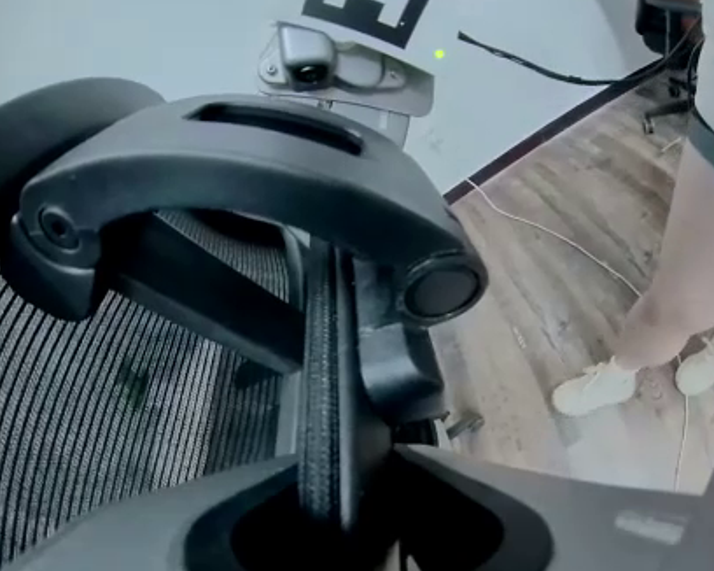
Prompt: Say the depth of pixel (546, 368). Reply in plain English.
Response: It's roughly 73.8 centimetres from the lens.

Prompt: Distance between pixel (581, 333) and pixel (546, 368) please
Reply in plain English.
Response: The distance is about 16.7 centimetres.

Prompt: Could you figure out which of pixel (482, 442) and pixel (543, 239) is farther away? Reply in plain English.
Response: Pixel (543, 239) is farther.

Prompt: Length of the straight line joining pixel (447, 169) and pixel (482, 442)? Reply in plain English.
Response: The distance is about 122.8 centimetres.

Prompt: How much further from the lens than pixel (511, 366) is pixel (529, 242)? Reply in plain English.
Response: 17.9 centimetres more distance.

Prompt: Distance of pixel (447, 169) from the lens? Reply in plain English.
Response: Pixel (447, 169) sits about 127.0 centimetres away.

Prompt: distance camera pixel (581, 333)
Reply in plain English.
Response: I'd say 71.1 centimetres.

